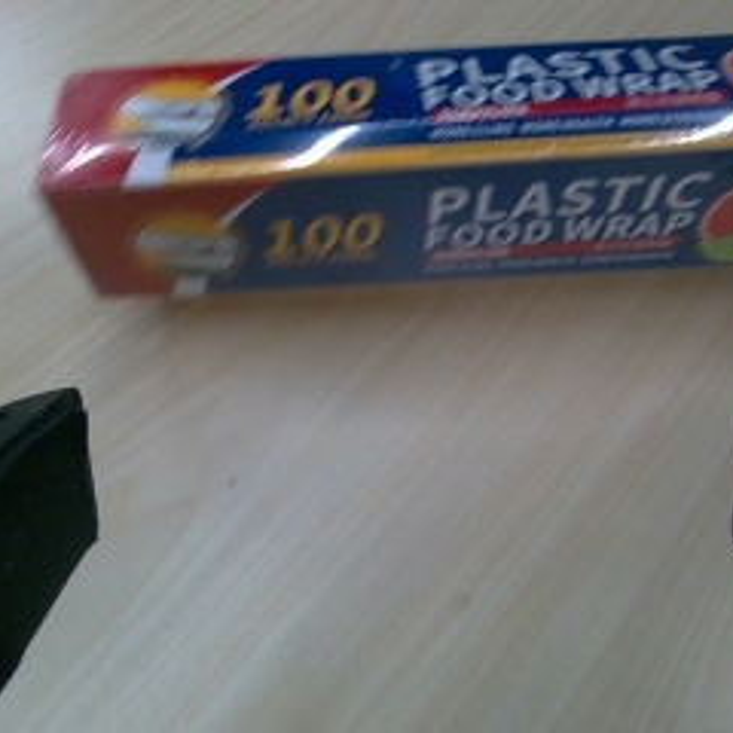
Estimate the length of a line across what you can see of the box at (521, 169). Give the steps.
Real span ≈ 7.0 cm
Edge pixels: (514, 48), (527, 274)
Span in pixels = √((527 − 514)² + (274 − 48)²) = 226 px
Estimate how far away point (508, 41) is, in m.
0.338
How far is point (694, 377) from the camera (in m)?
0.254
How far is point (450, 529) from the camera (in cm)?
22.2
